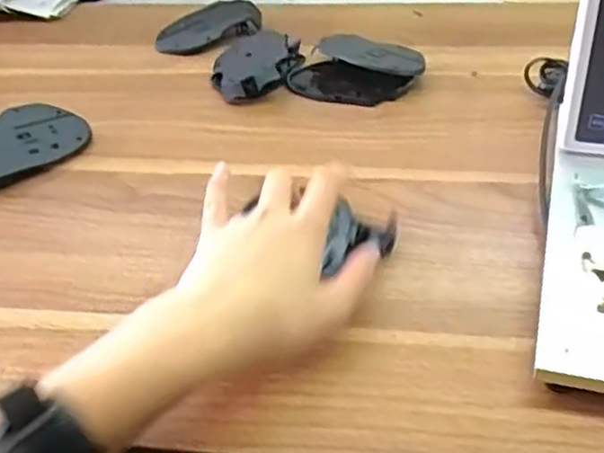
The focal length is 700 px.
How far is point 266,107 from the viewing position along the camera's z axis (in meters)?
0.64

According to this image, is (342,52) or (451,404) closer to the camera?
(451,404)

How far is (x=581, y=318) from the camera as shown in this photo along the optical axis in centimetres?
37.7

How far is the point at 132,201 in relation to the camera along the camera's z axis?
1.798ft

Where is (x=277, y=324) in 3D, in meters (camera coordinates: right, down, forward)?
(-0.013, 0.053, 0.378)

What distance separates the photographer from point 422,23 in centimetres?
76.6

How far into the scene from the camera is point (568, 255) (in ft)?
1.36

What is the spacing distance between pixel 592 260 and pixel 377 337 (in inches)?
5.34

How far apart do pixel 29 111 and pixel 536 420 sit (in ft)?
1.61

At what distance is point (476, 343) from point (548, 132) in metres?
0.19

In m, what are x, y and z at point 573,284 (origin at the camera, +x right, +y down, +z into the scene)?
(0.156, 0.033, 0.395)

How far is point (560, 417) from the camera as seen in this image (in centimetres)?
36.3

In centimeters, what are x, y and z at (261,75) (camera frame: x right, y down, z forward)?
(-3.7, -13.8, 63.9)

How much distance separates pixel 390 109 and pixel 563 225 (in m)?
0.22

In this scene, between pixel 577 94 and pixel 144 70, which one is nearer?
pixel 577 94

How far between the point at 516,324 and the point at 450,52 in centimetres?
36.6

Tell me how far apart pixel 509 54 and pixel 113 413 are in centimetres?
53.4

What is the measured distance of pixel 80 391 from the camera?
1.043ft

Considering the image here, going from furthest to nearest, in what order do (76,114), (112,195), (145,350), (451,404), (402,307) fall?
(76,114) > (112,195) > (402,307) > (451,404) > (145,350)

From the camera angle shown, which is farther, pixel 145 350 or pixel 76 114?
pixel 76 114

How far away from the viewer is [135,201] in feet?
1.80

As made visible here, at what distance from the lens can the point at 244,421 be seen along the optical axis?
0.38 metres

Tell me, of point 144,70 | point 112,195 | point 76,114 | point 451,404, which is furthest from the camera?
point 144,70
